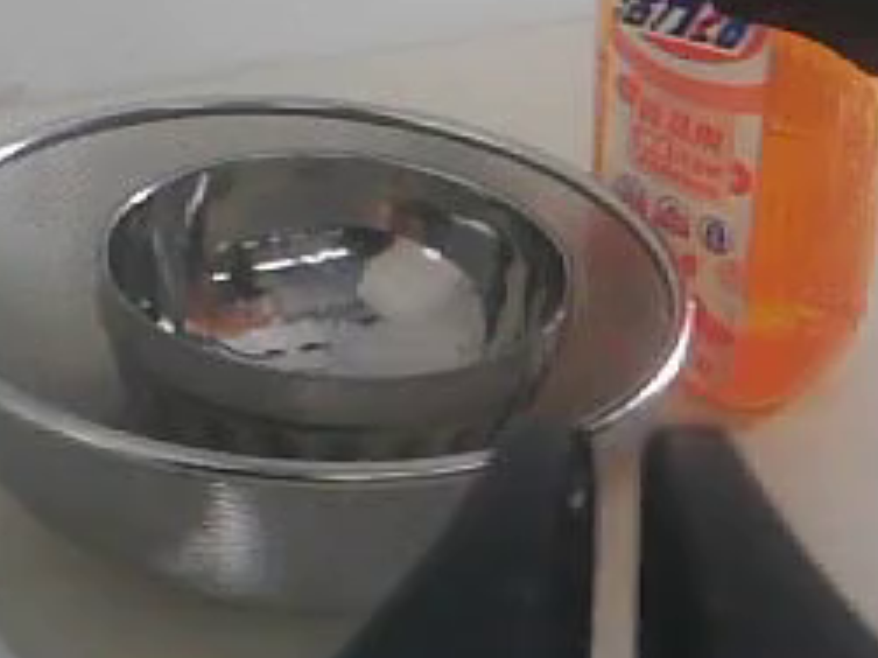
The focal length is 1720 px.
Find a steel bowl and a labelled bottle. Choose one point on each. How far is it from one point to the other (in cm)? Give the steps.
Steel bowl: pixel (320, 306), depth ≈ 54.2 cm
Labelled bottle: pixel (739, 138), depth ≈ 55.3 cm
Offset across the image ≈ 14.3 cm
Depth offset = 55.3 - 54.2 = 1.1 cm
Straight-line distance = √(offset across the image² + depth offset²) = √(14.3² + 1.1²) = 14.3 cm
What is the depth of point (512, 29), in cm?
89.2
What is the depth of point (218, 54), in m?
0.786
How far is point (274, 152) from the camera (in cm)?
57.0
